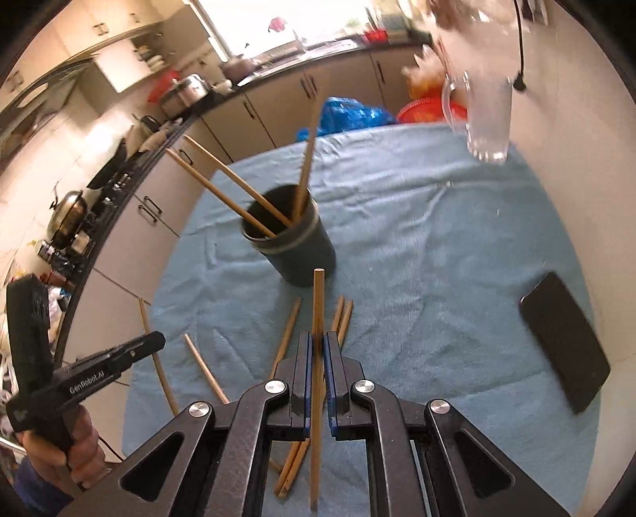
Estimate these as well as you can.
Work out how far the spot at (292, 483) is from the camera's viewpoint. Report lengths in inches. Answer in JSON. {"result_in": 7.3}
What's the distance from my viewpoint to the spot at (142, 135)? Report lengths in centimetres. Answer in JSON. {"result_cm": 124.4}
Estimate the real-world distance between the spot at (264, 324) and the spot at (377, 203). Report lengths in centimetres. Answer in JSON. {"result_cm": 22.9}
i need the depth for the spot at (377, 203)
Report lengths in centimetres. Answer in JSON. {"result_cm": 33.4}
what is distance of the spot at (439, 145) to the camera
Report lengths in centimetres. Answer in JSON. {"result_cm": 35.7}
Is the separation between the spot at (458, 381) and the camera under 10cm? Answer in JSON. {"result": false}
